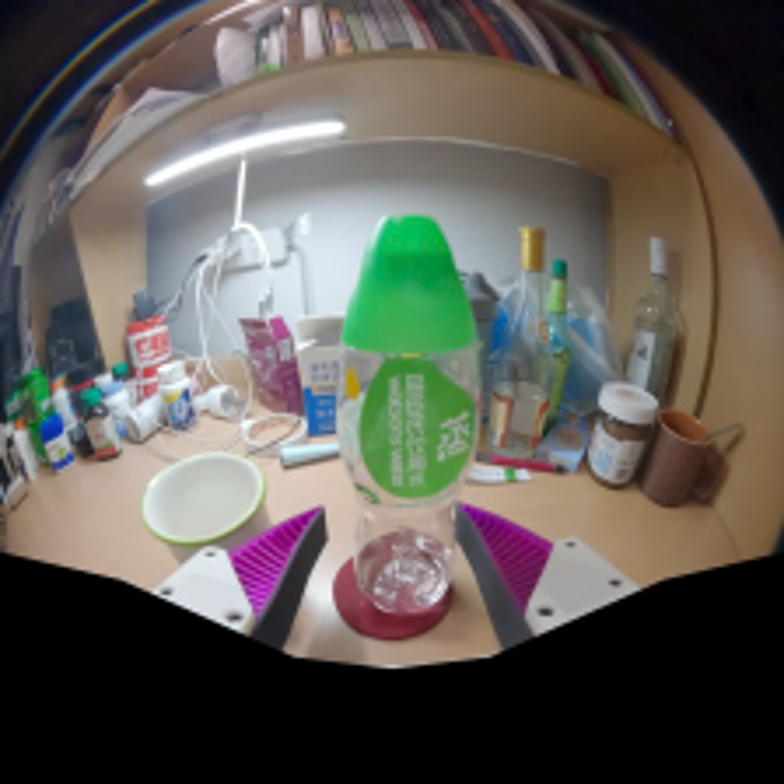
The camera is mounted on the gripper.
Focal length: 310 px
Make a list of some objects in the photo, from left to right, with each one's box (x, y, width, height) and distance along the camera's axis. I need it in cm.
white bowl: [144, 452, 122, 94], 20.4 cm
red round coaster: [332, 560, 120, 80], 18.1 cm
green capped plastic bottle: [336, 217, 144, 395], 11.1 cm
glass bottle with gold cap: [490, 228, 60, 230], 33.4 cm
brown jar with white lid: [588, 382, 70, 108], 25.8 cm

